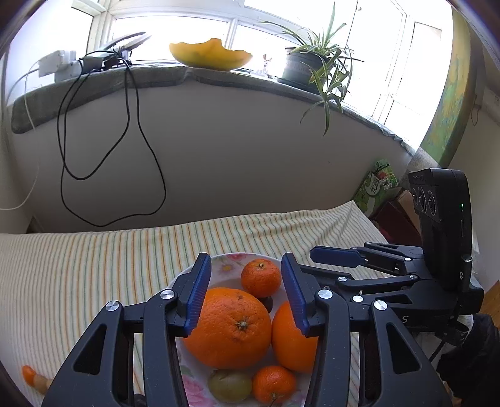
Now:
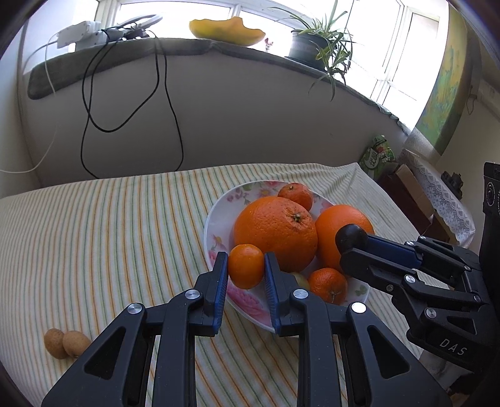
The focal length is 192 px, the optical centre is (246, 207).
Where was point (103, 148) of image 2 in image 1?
[85, 186]
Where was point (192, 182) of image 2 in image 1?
[156, 245]
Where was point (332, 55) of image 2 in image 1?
[327, 77]
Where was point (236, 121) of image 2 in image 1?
[219, 157]
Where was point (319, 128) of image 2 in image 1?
[314, 158]
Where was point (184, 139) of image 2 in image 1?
[165, 178]
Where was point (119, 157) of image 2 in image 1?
[101, 195]
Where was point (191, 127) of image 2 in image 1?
[171, 165]
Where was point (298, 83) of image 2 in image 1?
[289, 111]
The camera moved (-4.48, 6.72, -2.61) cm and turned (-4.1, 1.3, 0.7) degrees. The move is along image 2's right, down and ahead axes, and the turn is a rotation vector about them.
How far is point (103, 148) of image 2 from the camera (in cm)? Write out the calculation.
Same point in image 1: (85, 186)
Lens distortion: too large to triangulate
Estimated depth ~ 32.5 cm
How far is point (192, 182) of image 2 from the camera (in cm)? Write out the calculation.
Same point in image 1: (156, 245)
Lens distortion: too large to triangulate
Estimated depth ~ 24.4 cm
